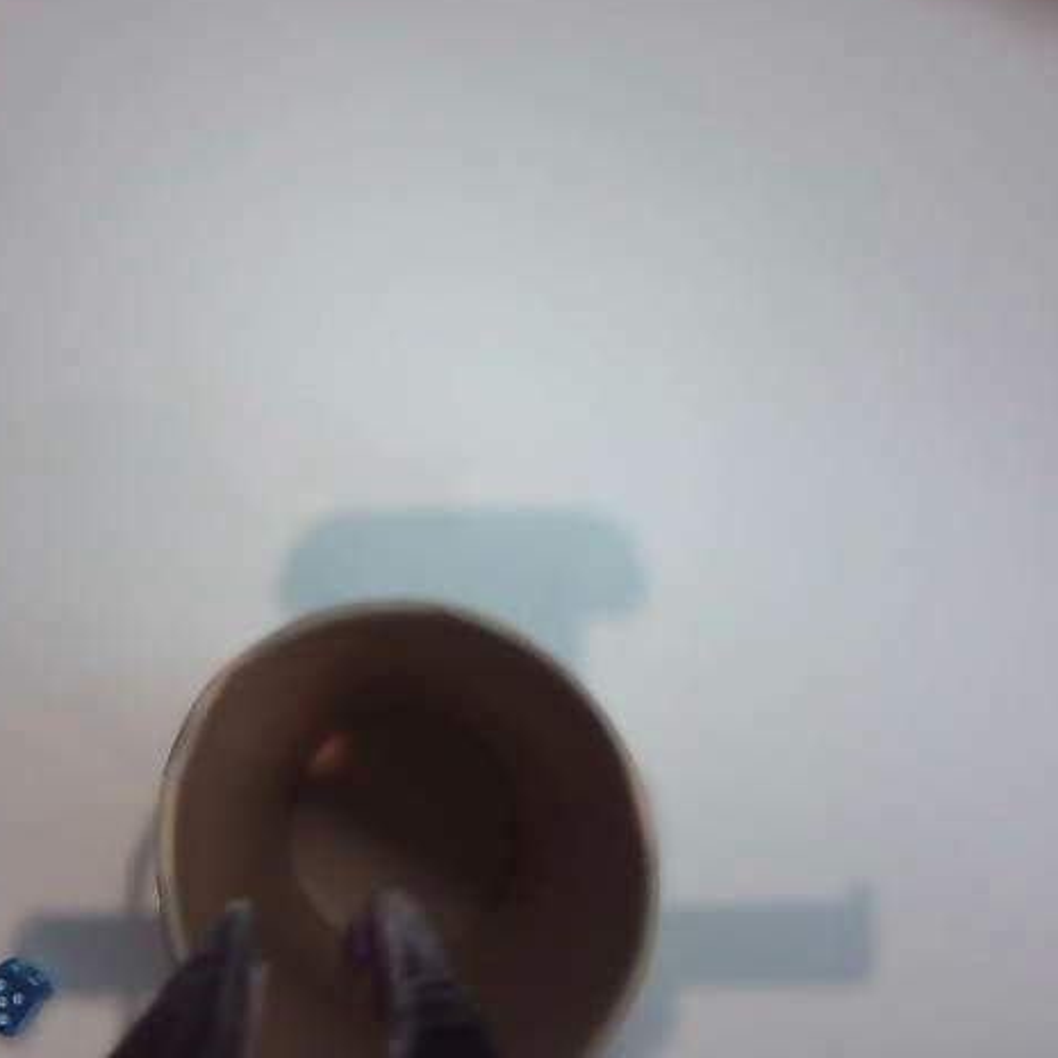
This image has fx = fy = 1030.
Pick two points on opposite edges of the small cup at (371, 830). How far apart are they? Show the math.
Actual size ≈ 7.4 cm
Edges: (160, 830), (651, 830)
Size in pixels = 651 - 160 = 491 px
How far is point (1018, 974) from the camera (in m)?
0.24
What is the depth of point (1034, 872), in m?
0.25
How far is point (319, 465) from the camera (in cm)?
27.0
